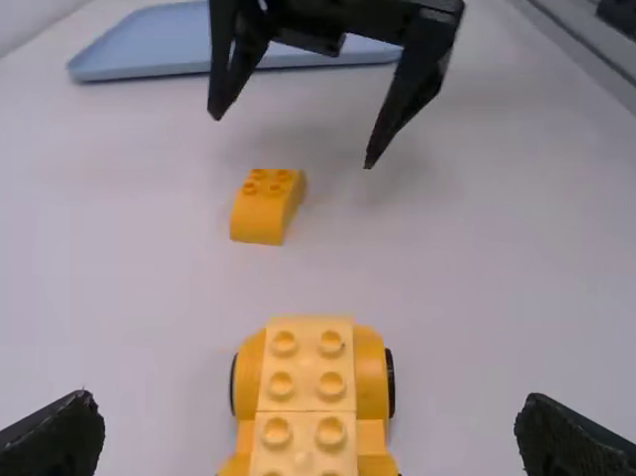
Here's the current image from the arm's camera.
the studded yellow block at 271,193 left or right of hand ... left
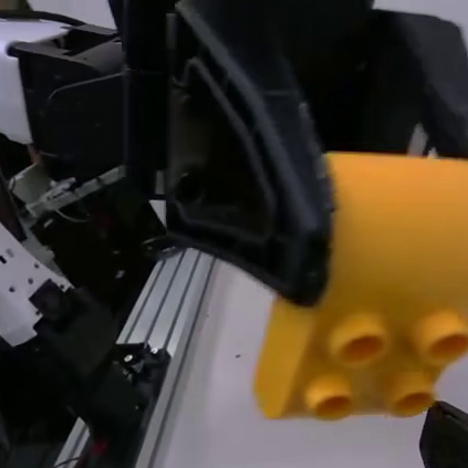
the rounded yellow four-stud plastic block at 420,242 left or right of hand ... right
